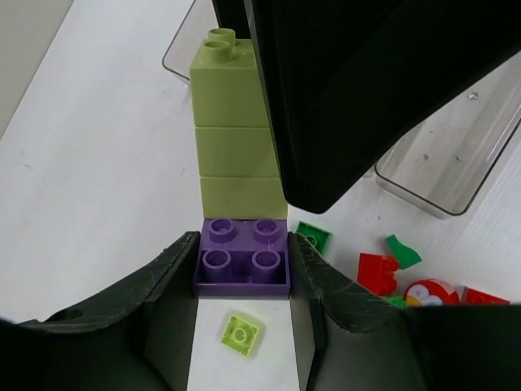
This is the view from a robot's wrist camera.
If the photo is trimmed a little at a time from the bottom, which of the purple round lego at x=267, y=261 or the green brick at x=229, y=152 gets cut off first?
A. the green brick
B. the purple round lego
B. the purple round lego
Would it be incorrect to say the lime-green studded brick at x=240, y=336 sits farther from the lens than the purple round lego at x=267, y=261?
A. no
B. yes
A. no
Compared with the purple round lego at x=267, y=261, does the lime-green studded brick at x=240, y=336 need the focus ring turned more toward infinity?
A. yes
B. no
A. yes
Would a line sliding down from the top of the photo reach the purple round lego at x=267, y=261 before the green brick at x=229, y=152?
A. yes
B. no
B. no
